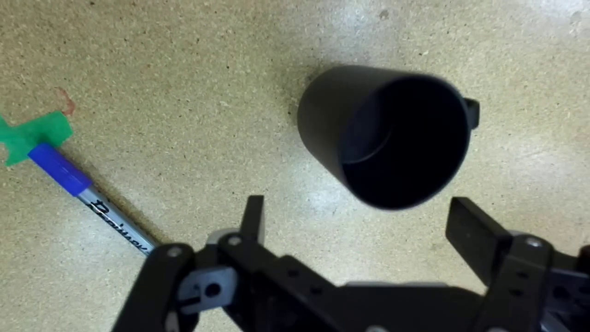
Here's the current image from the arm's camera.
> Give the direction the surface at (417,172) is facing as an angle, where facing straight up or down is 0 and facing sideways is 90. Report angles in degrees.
87
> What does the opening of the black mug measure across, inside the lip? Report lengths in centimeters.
7.9
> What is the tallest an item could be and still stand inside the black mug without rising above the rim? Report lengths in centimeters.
8.6
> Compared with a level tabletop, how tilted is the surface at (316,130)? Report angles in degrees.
86
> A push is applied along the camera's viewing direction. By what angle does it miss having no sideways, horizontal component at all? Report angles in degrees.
25
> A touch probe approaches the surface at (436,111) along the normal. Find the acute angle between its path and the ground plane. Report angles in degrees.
5
